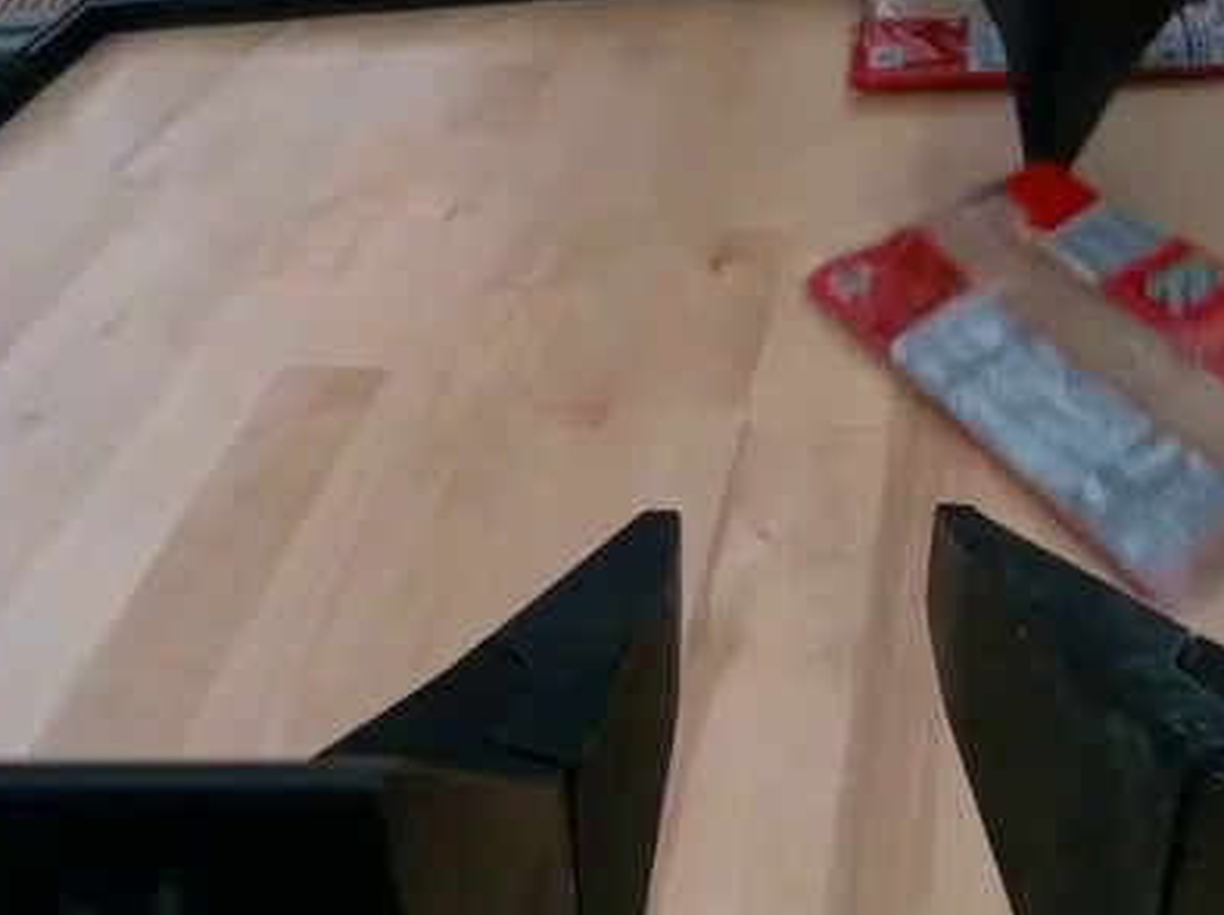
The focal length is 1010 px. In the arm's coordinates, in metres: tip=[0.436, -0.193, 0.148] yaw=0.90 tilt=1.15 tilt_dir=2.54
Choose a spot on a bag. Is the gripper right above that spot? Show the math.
Bag: at (1175, 415)
Going straight down, the gripper lands: below the image
Offset right in the image: about 0.105 m
Offset up in the image: about 0.140 m
Image right, in the arm's axes = (cos(yaw), sin(yaw)) = (cos(0.90), sin(0.90)) = (0.622, 0.783)
Image up, in the arm's axes = (-sin(yaw), cos(yaw)) = (-0.783, 0.622)
Move = offset right * image right + offset up * image up = 0.105 * (0.622, 0.783) + 0.140 * (-0.783, 0.622) = (-0.044, 0.169) m
Target = tip + move = (0.436, -0.193) + (-0.044, 0.169) = (0.392, -0.024) m
Length of the move = sqrt((-0.044)^2 + 0.169^2) = 0.175 m
Lined up (within 0.02 m)? 0.175 >= 0.02, so no
